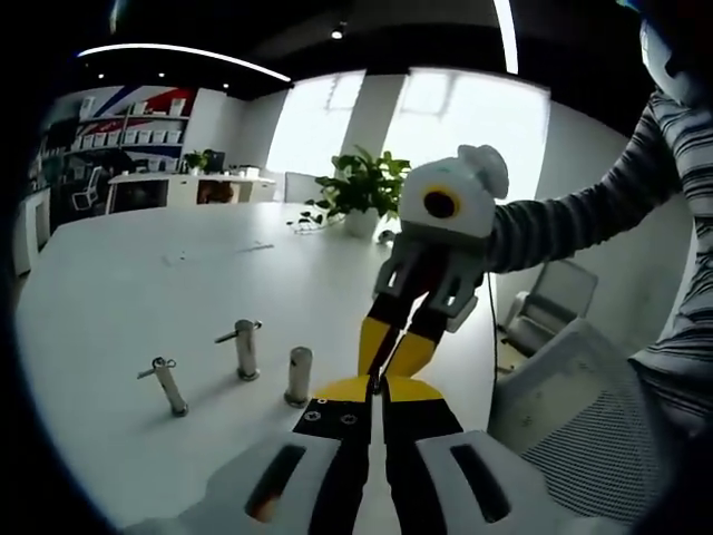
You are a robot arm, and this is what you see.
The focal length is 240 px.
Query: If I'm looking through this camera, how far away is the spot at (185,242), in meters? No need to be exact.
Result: 0.44 m
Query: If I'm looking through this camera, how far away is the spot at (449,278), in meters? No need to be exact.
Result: 0.17 m
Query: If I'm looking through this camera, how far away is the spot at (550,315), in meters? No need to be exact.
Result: 1.38 m
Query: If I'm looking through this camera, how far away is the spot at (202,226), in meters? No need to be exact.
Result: 0.57 m
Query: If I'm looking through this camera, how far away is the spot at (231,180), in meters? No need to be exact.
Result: 2.72 m
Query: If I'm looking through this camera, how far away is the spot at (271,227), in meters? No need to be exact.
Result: 0.73 m
